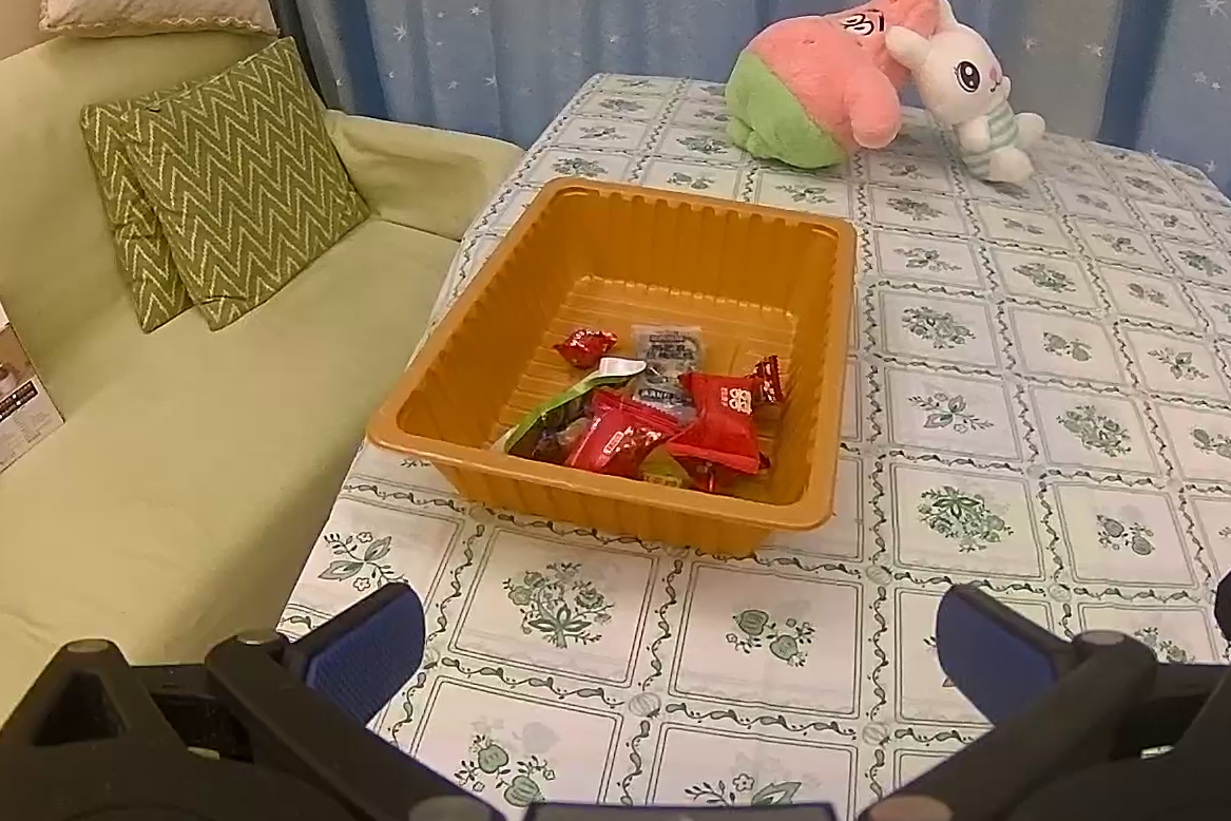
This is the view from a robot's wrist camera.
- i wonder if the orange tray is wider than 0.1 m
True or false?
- true
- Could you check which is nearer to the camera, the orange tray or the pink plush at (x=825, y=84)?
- the orange tray
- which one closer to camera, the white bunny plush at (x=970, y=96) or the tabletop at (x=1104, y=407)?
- the tabletop
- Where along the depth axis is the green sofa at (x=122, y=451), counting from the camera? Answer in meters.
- 0.854 m
